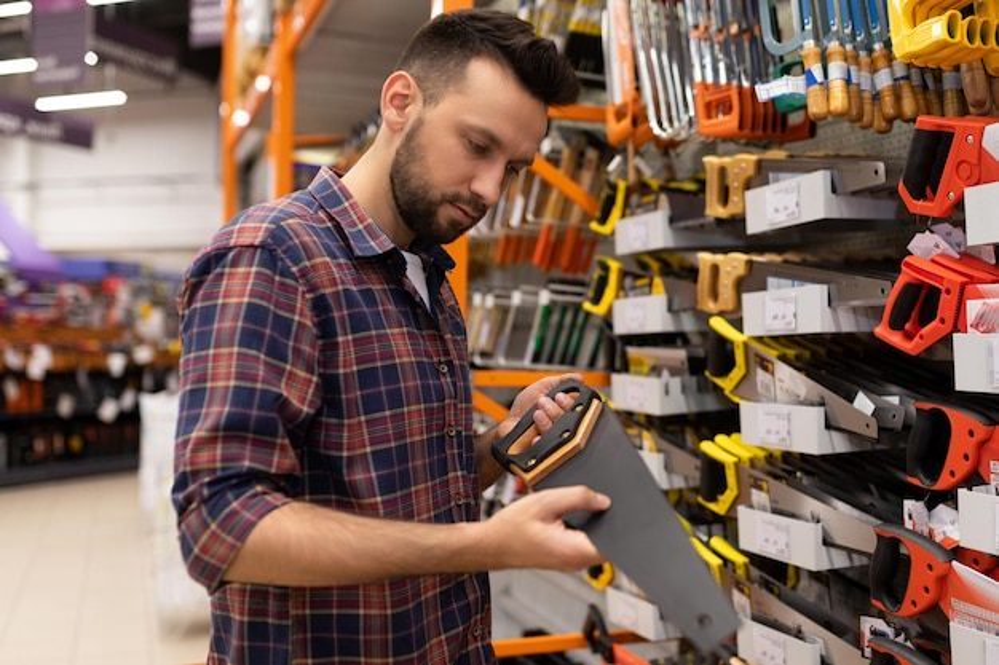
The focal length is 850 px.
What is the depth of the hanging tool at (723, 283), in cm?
222.3
